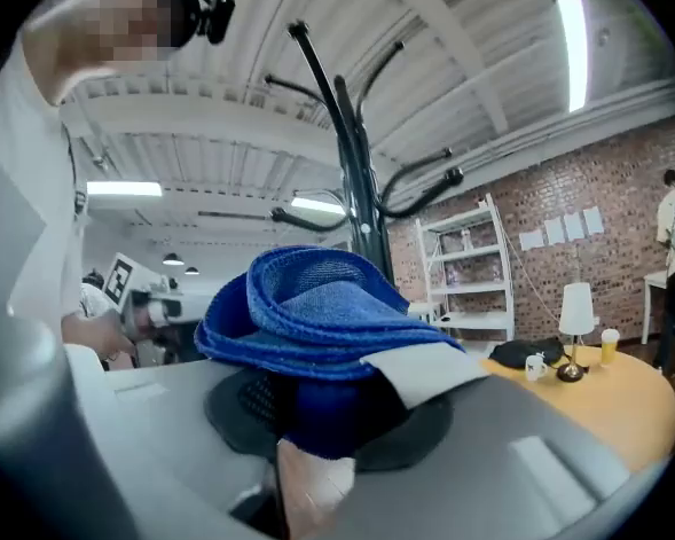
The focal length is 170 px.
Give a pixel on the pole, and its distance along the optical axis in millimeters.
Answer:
(359, 186), 229 millimeters

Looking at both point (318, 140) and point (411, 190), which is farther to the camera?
point (411, 190)

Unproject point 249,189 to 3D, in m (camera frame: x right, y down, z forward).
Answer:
(-1.474, -1.323, 2.528)

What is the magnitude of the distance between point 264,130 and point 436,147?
215.5 cm

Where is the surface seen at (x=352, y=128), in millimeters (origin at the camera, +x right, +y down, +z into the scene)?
(27, -245, 248)

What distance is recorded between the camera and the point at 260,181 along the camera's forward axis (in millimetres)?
2356

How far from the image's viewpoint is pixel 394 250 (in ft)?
10.262

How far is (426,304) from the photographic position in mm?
2508

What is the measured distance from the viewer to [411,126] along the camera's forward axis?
1.530 m

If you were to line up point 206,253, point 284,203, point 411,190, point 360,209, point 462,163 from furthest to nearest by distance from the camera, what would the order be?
1. point 206,253
2. point 284,203
3. point 411,190
4. point 462,163
5. point 360,209

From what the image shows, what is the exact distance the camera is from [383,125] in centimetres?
153.4

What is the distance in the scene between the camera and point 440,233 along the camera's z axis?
7.787 feet

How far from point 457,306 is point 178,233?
6.457 metres

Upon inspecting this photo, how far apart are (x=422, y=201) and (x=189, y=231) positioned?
5.478m

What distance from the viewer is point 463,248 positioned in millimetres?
2111

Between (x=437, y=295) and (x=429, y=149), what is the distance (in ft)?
6.925

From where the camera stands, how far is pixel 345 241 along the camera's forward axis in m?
4.259

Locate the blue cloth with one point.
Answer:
[313,312]

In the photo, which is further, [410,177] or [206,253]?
[206,253]
